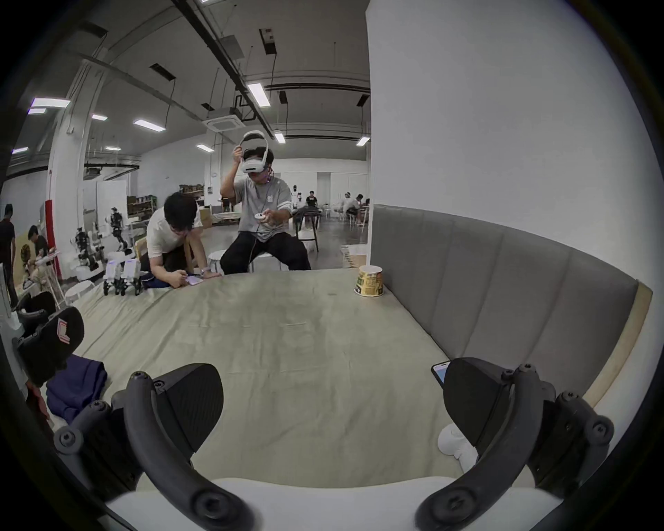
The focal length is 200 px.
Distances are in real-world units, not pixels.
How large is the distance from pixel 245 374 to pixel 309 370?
161 millimetres

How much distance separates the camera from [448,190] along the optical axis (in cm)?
50.7

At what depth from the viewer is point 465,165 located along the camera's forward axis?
41.1 cm

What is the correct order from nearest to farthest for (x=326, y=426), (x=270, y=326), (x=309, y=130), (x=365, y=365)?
(x=326, y=426) → (x=365, y=365) → (x=270, y=326) → (x=309, y=130)

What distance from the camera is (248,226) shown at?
139.4 centimetres

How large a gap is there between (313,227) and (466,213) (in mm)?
2887

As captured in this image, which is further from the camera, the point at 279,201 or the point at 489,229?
the point at 279,201

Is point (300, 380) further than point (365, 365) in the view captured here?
No

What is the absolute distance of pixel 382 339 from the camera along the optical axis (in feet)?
1.833

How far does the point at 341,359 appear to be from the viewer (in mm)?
482

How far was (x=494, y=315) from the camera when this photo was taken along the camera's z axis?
315mm

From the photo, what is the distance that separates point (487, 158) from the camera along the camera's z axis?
0.327m

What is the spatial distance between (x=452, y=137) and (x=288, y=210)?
3.837ft

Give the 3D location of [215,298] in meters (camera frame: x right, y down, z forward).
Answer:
(-0.500, 0.139, 0.748)

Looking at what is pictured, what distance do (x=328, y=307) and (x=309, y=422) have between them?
17.84 inches

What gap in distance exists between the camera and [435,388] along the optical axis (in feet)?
1.213

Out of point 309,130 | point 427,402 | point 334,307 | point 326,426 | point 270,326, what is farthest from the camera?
point 309,130

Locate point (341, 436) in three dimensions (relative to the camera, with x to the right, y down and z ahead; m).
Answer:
(0.018, 0.316, 0.277)

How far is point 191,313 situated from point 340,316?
1.887 ft

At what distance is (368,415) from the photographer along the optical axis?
0.320m

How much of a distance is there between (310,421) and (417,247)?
1.942ft

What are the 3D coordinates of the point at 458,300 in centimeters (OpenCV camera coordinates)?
(32.5, 8.9, 43.6)

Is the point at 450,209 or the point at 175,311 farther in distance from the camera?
the point at 175,311
